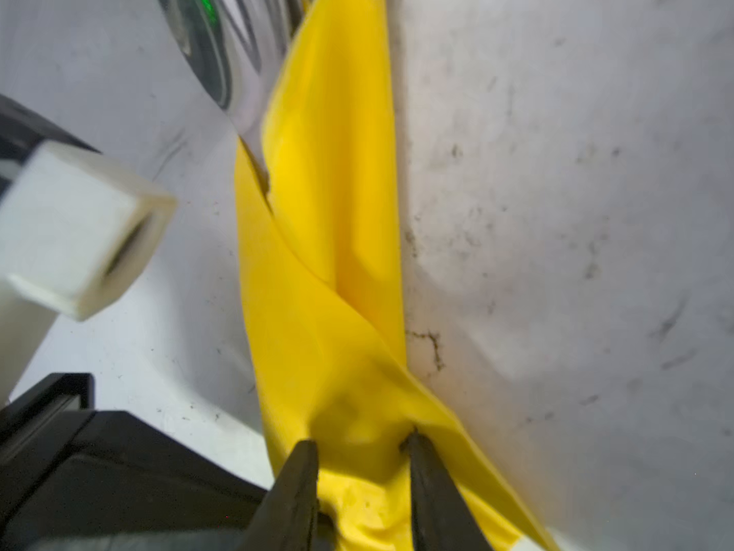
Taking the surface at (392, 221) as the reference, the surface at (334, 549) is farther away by one inch.
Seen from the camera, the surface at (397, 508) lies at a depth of four inches.
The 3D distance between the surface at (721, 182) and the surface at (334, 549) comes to five inches.
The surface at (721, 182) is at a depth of two inches.
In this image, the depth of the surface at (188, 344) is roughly six inches.
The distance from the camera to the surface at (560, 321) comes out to three inches.
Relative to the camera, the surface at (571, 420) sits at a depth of three inches.
